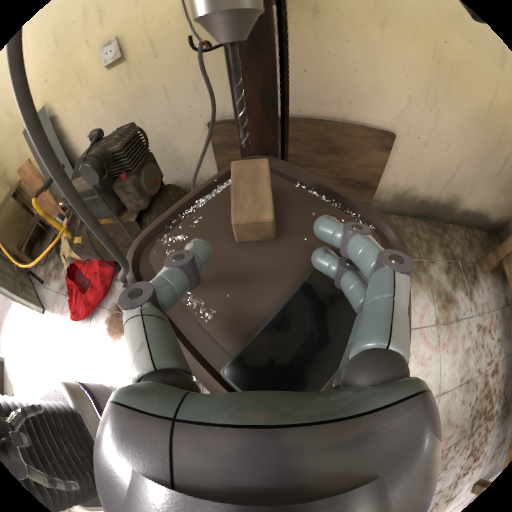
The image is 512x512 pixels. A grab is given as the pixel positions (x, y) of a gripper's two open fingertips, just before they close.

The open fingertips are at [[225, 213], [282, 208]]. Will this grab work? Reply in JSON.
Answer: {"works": true}

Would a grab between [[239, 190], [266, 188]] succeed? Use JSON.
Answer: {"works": false, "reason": "too_narrow"}

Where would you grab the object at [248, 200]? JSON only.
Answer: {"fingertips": [[224, 208], [282, 202]]}

